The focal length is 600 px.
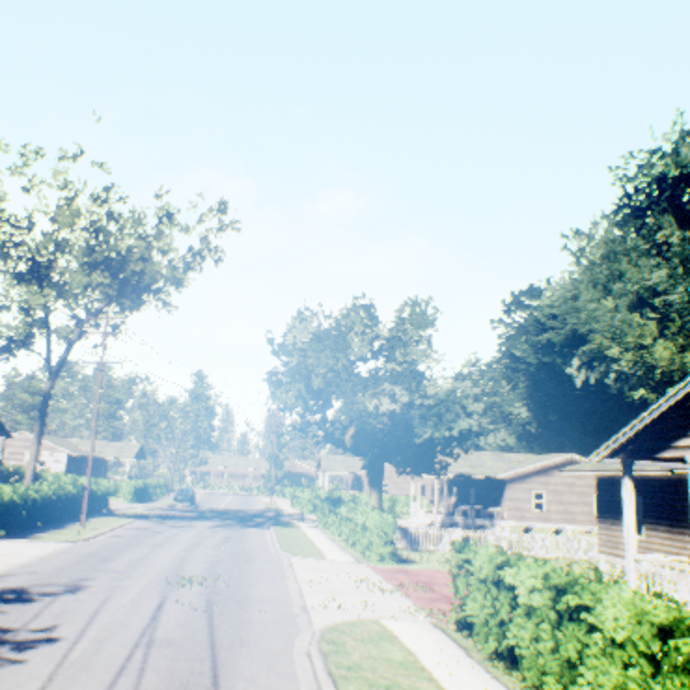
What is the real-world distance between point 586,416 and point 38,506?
58.8m

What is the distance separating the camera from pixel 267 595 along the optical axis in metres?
16.9

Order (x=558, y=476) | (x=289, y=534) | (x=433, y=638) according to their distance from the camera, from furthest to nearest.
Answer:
(x=558, y=476)
(x=289, y=534)
(x=433, y=638)

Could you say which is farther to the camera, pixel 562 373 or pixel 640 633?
pixel 562 373

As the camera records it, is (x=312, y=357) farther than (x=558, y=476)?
No

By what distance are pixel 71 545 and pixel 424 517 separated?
33160 mm

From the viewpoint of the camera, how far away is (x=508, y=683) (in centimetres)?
1080

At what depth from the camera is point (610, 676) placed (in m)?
8.57

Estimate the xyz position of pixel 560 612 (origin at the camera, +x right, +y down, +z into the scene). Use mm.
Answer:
(3660, 4692, 10734)

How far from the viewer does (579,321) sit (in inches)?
2385

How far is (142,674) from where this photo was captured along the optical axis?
962cm

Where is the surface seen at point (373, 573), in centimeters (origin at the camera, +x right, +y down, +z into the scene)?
(98, 887, 2293)

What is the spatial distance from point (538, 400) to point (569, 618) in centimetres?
6190

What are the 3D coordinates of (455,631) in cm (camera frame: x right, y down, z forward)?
(262, 707, 1480)

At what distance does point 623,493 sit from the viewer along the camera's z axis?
16.7m

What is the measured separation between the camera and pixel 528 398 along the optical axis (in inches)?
2929

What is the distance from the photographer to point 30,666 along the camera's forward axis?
9.40 meters

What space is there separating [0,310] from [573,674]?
3342 cm

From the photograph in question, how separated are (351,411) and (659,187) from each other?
167 ft

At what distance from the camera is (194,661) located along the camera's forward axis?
34.7ft

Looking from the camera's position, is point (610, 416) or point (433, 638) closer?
point (433, 638)

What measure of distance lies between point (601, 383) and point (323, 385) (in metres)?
36.7

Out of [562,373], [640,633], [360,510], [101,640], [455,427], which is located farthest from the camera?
[562,373]
